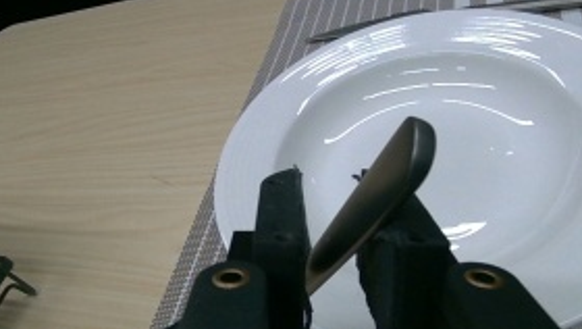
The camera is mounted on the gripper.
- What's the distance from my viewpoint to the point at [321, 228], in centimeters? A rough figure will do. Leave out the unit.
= 24
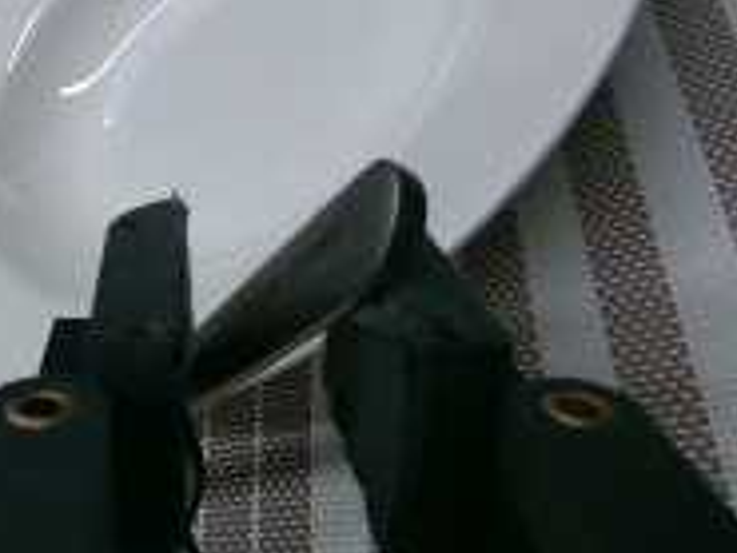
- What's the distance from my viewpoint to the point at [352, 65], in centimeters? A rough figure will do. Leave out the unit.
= 21
